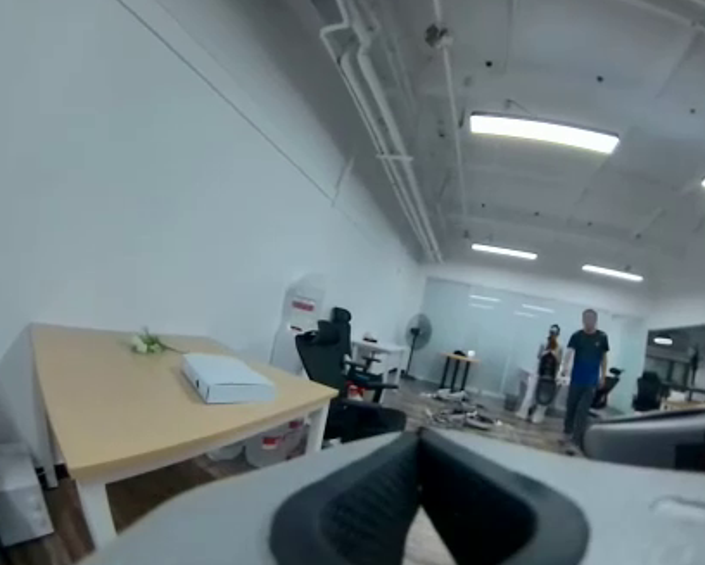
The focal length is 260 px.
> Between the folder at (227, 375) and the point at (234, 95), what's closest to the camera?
the folder at (227, 375)
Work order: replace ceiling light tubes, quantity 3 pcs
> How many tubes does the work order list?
The work order lists 3 pcs.
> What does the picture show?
A tilted view of an office-like room with a wooden-topped table holding a white flower and a white box-like item, with black chairs, a fan and a standing person farther back.
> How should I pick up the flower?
Grip it gently by the stem so the petals and leaves aren't crushed.
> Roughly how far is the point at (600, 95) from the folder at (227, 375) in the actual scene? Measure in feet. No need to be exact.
11 ft
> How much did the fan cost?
Can't tell from the photo.
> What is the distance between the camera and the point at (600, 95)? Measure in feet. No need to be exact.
5 ft
